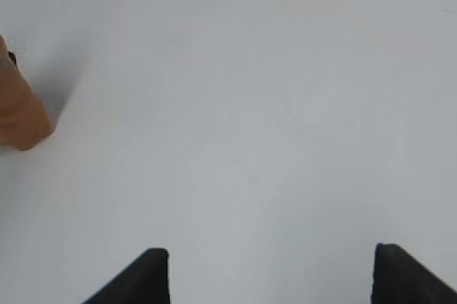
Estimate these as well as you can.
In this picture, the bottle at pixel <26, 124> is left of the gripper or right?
Left, that's it.

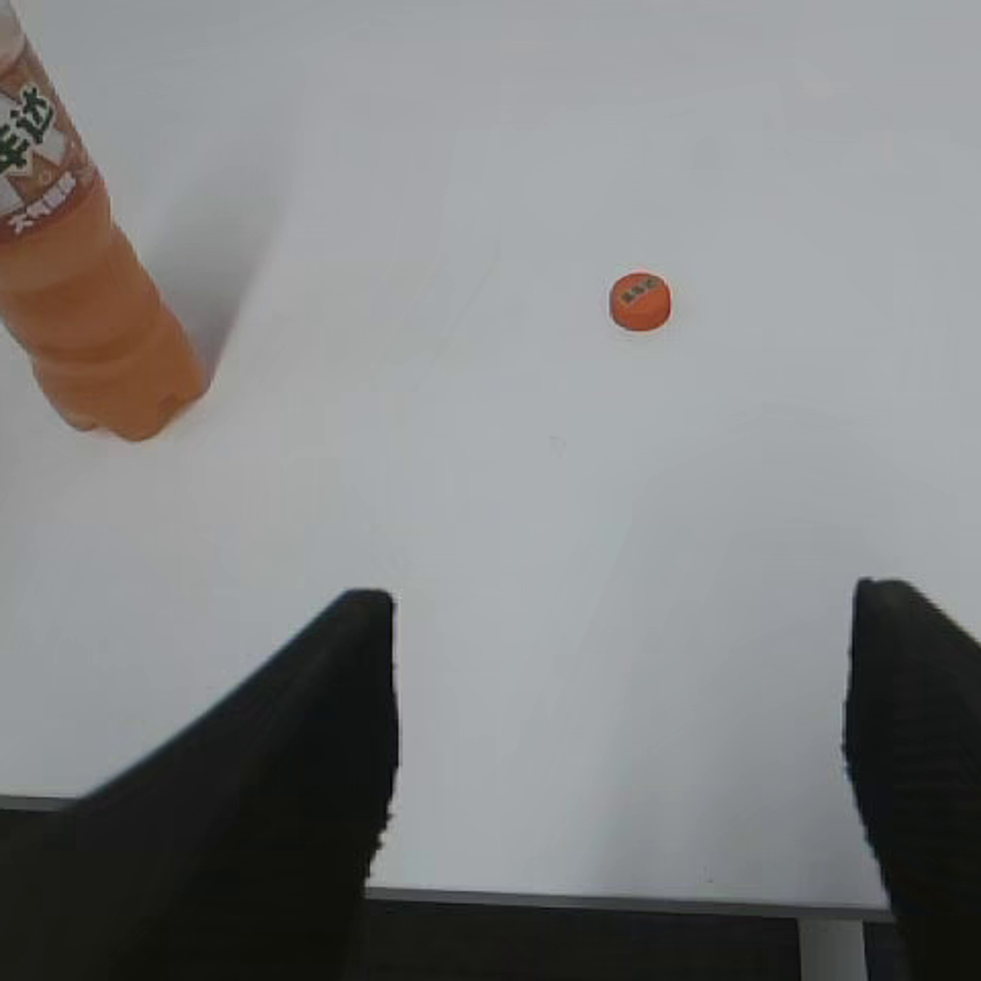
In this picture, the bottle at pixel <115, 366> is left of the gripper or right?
Left, that's it.

